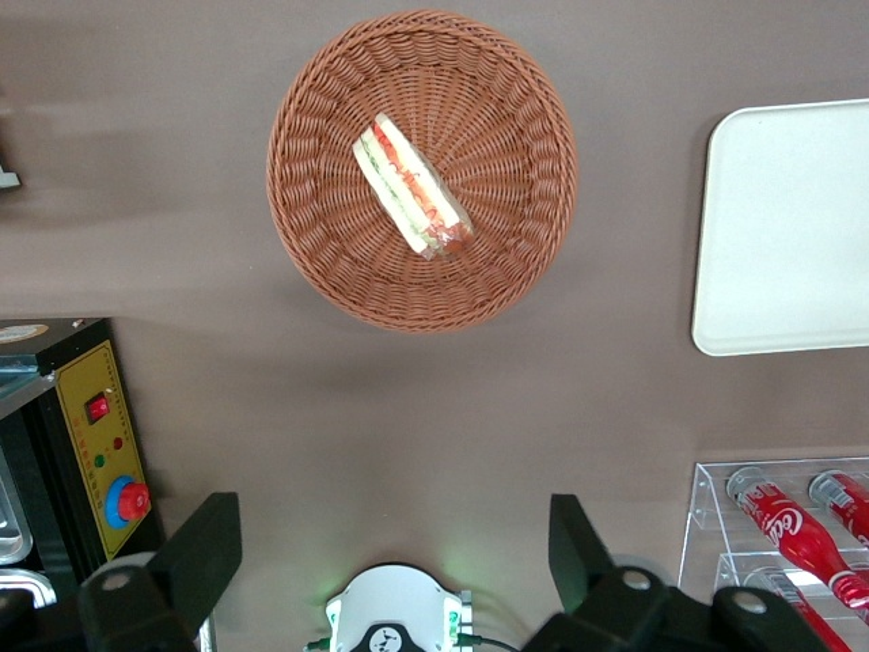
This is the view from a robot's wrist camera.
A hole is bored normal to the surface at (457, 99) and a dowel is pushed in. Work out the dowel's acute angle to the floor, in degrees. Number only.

85

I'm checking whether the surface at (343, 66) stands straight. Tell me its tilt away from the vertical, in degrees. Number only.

28

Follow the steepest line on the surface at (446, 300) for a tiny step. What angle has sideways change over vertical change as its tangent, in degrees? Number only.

35

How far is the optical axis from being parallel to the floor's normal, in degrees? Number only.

19

